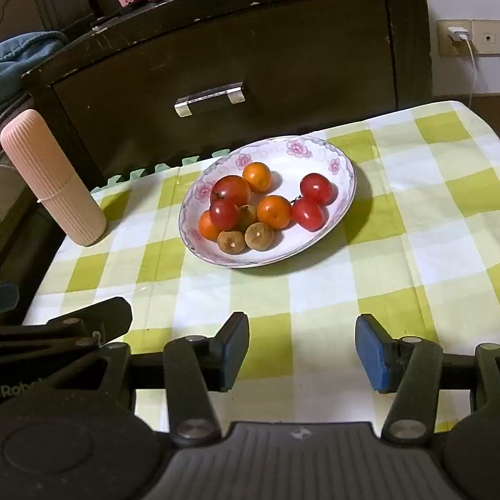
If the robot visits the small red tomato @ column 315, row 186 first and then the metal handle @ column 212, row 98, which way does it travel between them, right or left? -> left
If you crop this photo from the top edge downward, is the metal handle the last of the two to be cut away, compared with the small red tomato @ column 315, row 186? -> no
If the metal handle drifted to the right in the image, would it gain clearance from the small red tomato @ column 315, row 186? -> no
